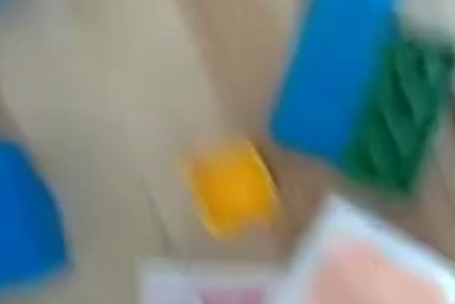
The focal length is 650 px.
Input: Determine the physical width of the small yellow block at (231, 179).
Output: Around 3.2 cm.
